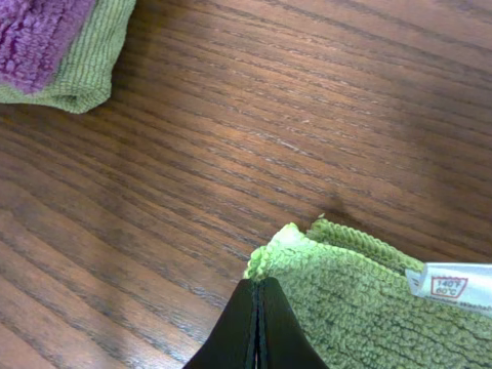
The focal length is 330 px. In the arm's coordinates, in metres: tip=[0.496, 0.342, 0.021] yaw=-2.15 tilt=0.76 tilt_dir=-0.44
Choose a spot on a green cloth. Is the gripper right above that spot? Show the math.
Green cloth: pixel (374, 327)
Where the gripper would land: (264, 303)
Gap right in the picture ≈ 0.037 m
Gap up in the picture ≈ -0.007 m
Picture right, in the arm's axes = (cos(yaw), sin(yaw)) = (cos(-2.15), sin(-2.15)) = (-0.547, -0.837)
Picture up, in the arm's axes = (-sin(yaw), cos(yaw)) = (0.837, -0.547)
Move = gap right × picture right + gap up × picture up = 0.037 × (-0.547, -0.837) + (-0.007) × (0.837, -0.547) = (-0.026, -0.027) m
New position = tip + move = (0.496, 0.342) + (-0.026, -0.027) = (0.470, 0.315) m
Length of the move = √((-0.026)² + (-0.027)²) = 0.037 m
Lined up (within 0.02 m)? 0.037 ≥ 0.02, so no
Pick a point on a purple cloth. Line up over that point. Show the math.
Purple cloth: pixel (0, 39)
Where the gripper would land: (264, 303)
Gap right in the picture ≈ -0.078 m
Gap up in the picture ≈ 0.077 m
Picture right, in the arm's axes = (cos(yaw), sin(yaw)) = (cos(-2.15), sin(-2.15)) = (-0.547, -0.837)
Picture up, in the arm's axes = (-sin(yaw), cos(yaw)) = (0.837, -0.547)
Move = gap right × picture right + gap up × picture up = -0.078 × (-0.547, -0.837) + 0.077 × (0.837, -0.547) = (0.107, 0.023) m
New position = tip + move = (0.496, 0.342) + (0.107, 0.023) = (0.603, 0.365) m
Length of the move = √(0.107² + 0.023²) = 0.109 m
Already lined up (within 0.02 m)? 0.109 ≥ 0.02, so no
